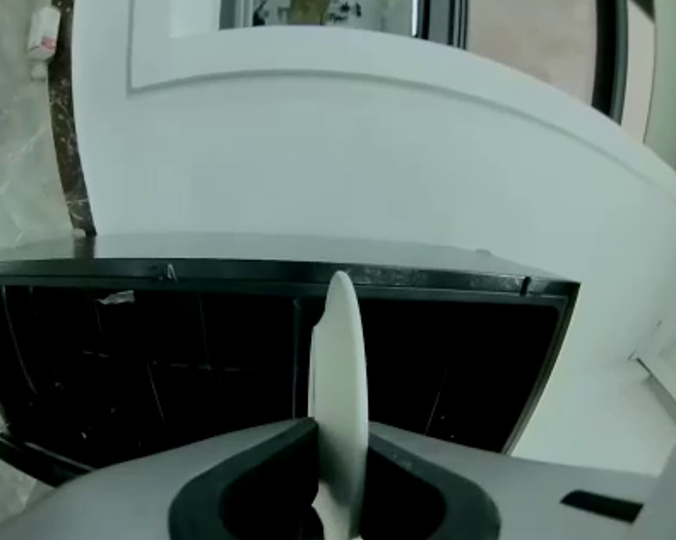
- Which would the camera see as farther away: the spot at x=553, y=224 or the spot at x=514, y=284?
- The spot at x=553, y=224
- Would the spot at x=127, y=269 be more than 0.4 m from the camera in this shot? Reply YES or NO.
- NO
- How far off is the spot at x=163, y=110 from the spot at x=418, y=234 (m)?
- 0.615 m
- Please tell me the depth of the spot at x=418, y=234 as seen from the camera. (in m)
- 0.584 m
- What's the distance from my viewpoint to the spot at x=142, y=96 (m)?
- 0.413 m
